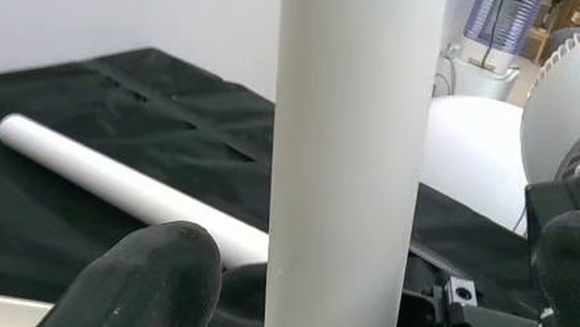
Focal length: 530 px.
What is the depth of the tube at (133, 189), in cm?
40.1
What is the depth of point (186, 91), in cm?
61.8
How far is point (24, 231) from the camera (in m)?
0.373
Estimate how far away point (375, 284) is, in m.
0.126
